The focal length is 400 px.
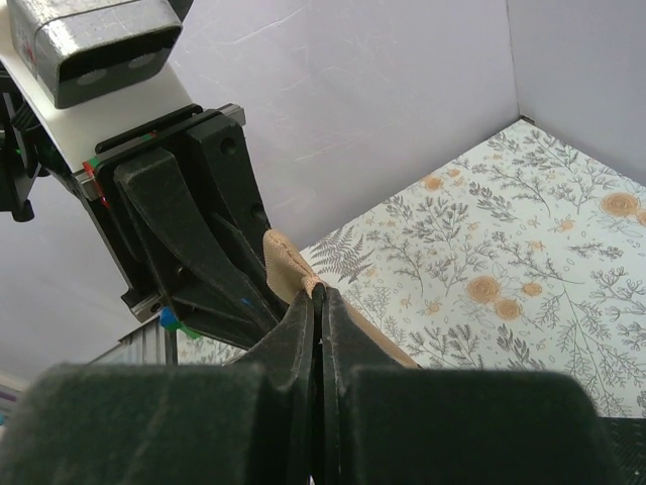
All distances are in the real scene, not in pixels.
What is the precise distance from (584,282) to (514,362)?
0.128m

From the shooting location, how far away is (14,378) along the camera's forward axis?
28.14 inches

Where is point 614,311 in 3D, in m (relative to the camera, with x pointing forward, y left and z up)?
(0.422, -0.313, -0.070)

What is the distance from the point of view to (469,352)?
0.461 meters

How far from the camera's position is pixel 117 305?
0.689 meters

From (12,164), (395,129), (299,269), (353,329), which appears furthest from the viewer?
(395,129)

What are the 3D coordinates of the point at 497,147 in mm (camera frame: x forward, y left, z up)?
(652, -287, 165)

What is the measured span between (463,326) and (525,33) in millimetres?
429

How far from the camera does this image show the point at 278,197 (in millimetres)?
649

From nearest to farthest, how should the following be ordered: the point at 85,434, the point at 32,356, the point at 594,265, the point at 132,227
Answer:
the point at 85,434, the point at 132,227, the point at 594,265, the point at 32,356

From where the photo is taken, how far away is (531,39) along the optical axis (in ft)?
1.839

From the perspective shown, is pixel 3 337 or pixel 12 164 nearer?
pixel 12 164

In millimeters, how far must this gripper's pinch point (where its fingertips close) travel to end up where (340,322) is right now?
43

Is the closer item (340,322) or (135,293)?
(340,322)

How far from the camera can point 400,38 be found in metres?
0.549

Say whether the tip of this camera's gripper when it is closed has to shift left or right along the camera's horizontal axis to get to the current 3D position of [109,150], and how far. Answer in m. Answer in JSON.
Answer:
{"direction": "left", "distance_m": 0.081}

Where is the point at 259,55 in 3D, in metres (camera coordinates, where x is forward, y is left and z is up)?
(0.509, 0.082, 0.247)

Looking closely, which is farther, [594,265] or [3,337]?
[3,337]

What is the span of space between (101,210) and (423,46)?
0.539m

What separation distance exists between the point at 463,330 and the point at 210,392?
491 millimetres

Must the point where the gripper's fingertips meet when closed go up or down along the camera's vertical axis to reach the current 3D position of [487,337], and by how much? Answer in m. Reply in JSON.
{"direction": "down", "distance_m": 0.088}

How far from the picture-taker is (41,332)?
2.212ft

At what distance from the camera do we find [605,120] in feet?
1.701

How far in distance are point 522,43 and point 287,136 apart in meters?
0.376

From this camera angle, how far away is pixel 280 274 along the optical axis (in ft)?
0.472

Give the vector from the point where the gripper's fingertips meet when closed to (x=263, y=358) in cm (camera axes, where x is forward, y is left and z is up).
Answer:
(-6.6, 1.1, -0.4)
